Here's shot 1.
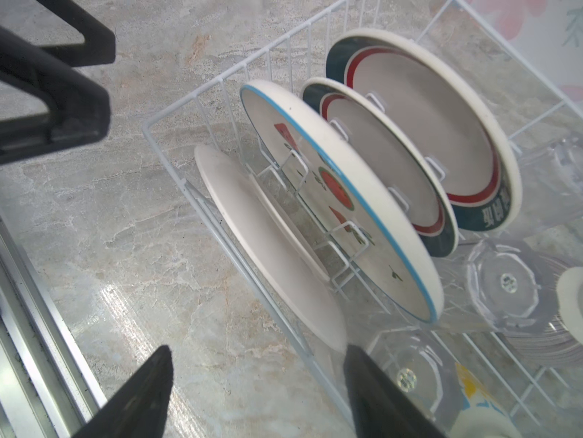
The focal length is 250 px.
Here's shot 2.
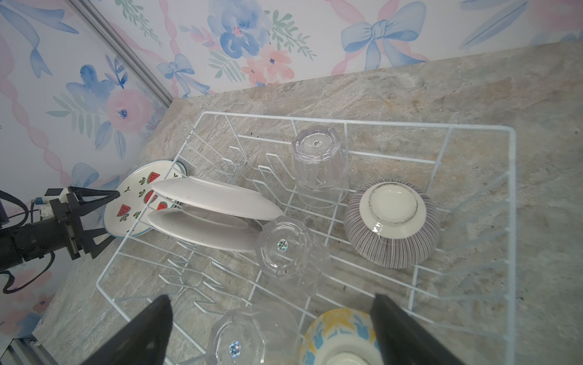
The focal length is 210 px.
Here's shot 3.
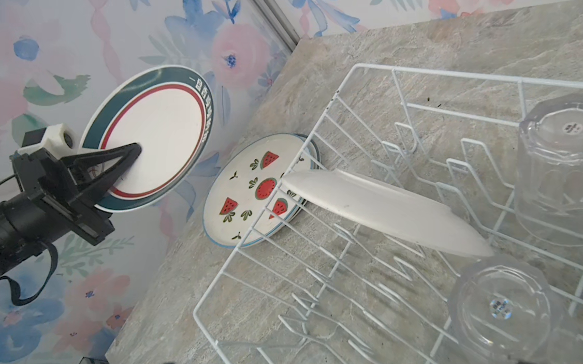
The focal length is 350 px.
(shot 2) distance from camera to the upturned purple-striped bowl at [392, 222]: 24.8 cm
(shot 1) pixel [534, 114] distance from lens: 42.0 cm
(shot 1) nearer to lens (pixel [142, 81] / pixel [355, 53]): Pixel [355, 53]
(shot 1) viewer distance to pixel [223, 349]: 25.2 cm
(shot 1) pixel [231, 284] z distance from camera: 27.0 cm
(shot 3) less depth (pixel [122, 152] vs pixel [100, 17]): Pixel [122, 152]
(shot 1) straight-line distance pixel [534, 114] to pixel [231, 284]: 49.8 cm
